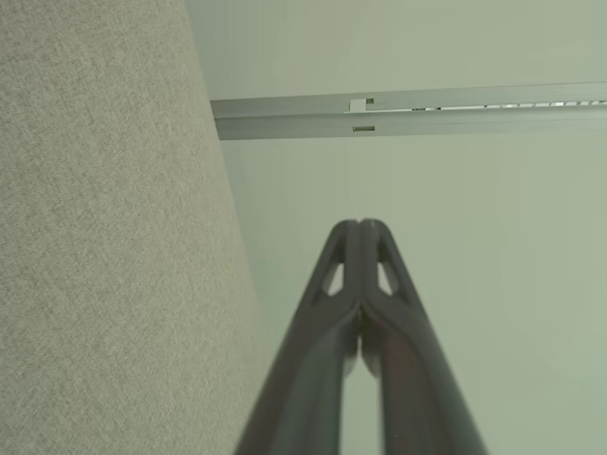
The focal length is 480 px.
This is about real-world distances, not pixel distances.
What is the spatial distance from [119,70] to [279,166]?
0.53 m

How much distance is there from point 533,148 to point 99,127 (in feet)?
2.15

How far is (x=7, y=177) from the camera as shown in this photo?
0.617 feet

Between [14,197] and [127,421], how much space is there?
0.14m

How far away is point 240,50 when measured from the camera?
2.227ft

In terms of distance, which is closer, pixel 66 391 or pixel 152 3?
pixel 66 391

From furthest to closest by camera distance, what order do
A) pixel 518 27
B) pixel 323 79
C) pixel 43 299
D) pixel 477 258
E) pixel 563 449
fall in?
pixel 563 449, pixel 477 258, pixel 323 79, pixel 518 27, pixel 43 299

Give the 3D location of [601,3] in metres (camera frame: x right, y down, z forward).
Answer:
(0.387, -0.292, 0.564)

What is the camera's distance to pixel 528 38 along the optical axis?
0.60 meters

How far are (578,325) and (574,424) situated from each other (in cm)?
34.5

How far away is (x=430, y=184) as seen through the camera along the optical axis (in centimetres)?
76.6

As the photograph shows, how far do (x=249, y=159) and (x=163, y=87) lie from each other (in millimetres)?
477

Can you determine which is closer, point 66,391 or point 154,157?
point 66,391

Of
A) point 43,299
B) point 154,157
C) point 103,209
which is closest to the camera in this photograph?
point 43,299

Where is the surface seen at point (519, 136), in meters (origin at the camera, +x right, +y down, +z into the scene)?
(0.332, -0.140, 0.695)

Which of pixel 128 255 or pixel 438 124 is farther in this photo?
pixel 438 124

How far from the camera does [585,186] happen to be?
28.61 inches

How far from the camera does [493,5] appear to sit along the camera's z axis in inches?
23.15

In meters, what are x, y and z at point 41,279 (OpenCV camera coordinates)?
(-0.109, 0.022, 0.206)

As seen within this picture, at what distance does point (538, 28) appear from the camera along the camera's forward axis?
59.6 cm

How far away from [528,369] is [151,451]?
3.043 feet

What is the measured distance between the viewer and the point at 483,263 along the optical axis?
84.4cm

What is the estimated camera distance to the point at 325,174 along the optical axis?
0.79m
